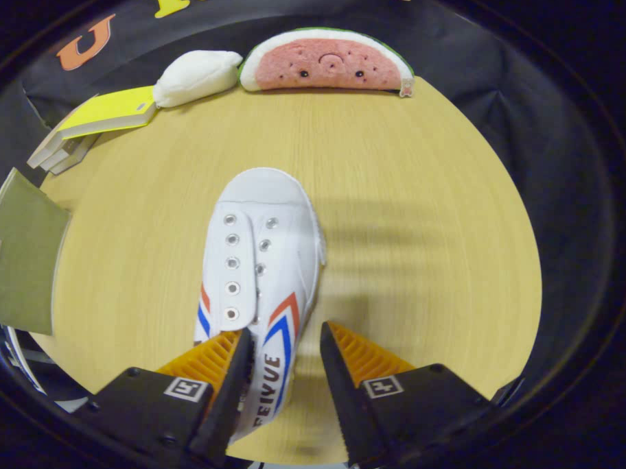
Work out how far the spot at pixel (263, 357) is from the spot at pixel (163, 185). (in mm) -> 251
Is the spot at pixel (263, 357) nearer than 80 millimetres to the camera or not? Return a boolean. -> False
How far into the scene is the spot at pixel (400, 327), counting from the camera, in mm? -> 146
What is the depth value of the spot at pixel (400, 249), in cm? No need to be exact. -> 17
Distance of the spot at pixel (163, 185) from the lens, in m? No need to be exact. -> 0.23
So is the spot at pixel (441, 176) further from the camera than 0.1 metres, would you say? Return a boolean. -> True
